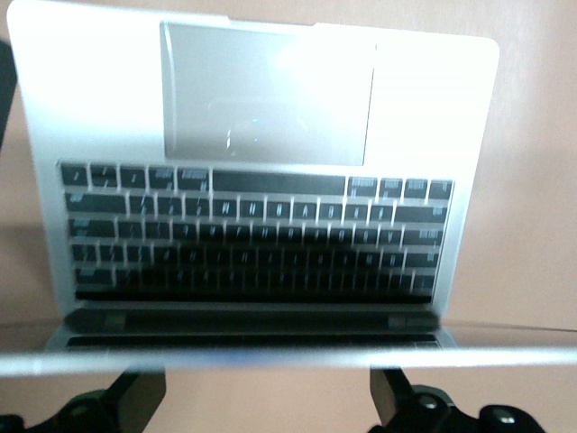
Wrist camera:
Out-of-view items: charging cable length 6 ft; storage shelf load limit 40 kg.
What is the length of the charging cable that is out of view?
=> 6 ft
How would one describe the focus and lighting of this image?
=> The image is somewhat blurry, with bright glare on part of the laptop and shadow over part of its keyboard.
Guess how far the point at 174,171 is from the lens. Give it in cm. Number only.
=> 23.5
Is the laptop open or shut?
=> The laptop is open.
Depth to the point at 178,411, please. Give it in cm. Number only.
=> 30.0
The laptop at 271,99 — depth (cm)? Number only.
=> 22.7
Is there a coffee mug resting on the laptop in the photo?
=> No, there is not.
